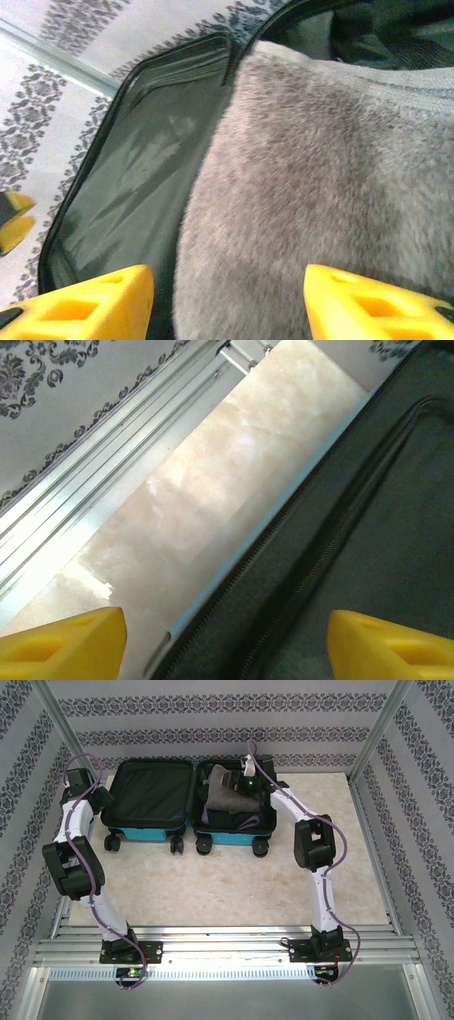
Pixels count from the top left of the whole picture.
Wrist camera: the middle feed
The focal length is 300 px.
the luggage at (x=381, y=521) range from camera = 17.9 centimetres
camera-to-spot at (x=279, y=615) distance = 13.7 centimetres
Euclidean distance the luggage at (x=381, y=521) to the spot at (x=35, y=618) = 24.1 centimetres
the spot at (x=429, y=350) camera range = 22.8 centimetres
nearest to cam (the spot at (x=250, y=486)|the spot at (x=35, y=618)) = the spot at (x=35, y=618)
